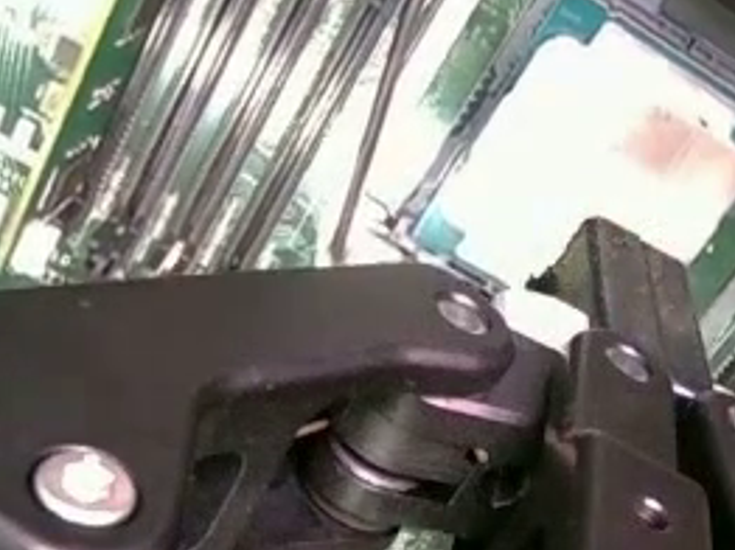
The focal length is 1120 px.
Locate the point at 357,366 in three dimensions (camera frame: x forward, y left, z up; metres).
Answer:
(0.103, 0.001, -0.008)

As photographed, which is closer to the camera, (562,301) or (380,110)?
(562,301)

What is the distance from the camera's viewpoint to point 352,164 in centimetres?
20.3

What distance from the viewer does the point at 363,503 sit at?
0.11 m

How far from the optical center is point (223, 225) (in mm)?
211

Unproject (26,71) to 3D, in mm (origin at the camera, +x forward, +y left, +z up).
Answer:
(207, 58, 35)

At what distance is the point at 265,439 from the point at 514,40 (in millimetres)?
107

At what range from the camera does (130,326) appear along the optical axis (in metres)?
0.09

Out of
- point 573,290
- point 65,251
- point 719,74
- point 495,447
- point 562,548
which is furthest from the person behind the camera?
point 65,251

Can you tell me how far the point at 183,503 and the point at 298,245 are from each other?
13.5 centimetres

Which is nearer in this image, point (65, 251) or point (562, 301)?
point (562, 301)

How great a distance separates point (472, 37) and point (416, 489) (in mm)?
99

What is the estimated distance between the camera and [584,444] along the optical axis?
10.1 cm

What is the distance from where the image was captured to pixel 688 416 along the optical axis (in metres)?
0.12

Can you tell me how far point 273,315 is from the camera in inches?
4.04

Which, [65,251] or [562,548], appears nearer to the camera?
[562,548]

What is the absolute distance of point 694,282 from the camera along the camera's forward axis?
20.3 centimetres

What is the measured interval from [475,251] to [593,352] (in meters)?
0.08

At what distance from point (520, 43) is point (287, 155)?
0.05 metres

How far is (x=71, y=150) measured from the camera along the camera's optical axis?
0.19 m

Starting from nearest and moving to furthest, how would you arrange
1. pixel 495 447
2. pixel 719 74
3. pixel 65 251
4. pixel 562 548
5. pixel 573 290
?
pixel 562 548 < pixel 495 447 < pixel 573 290 < pixel 719 74 < pixel 65 251

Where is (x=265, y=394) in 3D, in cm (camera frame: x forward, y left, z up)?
(9.6, 0.8, -1.0)

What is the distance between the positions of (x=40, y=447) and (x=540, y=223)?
0.430 ft
